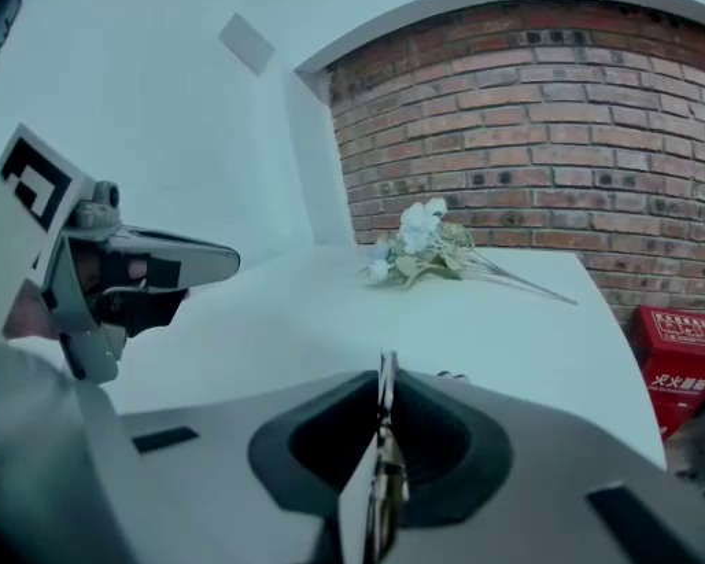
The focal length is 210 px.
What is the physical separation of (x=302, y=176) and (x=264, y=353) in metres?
0.63

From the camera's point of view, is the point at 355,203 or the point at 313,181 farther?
the point at 355,203

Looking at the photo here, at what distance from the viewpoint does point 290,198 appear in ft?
2.35

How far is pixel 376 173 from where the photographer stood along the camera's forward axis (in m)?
0.69

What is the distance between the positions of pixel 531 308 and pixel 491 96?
590 millimetres

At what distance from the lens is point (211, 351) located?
0.832 feet

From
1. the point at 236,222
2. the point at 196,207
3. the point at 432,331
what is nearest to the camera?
the point at 432,331

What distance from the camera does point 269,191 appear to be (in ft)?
2.38

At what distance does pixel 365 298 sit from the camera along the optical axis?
30.4 centimetres

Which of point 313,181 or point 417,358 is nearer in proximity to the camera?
point 417,358

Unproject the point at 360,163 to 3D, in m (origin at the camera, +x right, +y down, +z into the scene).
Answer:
(0.020, -0.445, 0.711)

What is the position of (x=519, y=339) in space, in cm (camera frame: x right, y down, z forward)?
(15.8, 5.8, 15.8)

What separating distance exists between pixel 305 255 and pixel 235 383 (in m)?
0.46

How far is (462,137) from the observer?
465 mm

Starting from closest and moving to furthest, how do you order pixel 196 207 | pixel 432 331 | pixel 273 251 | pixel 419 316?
pixel 432 331 < pixel 419 316 < pixel 196 207 < pixel 273 251

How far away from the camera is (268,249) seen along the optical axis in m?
0.76

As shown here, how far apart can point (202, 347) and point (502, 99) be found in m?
0.85

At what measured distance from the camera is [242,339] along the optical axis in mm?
269

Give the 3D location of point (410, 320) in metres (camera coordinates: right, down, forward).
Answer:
(0.067, 0.045, 0.232)

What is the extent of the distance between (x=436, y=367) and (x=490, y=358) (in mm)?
49

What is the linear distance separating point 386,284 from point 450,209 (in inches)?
17.04

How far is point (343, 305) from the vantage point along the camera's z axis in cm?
29.8

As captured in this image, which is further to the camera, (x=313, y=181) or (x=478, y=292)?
(x=313, y=181)
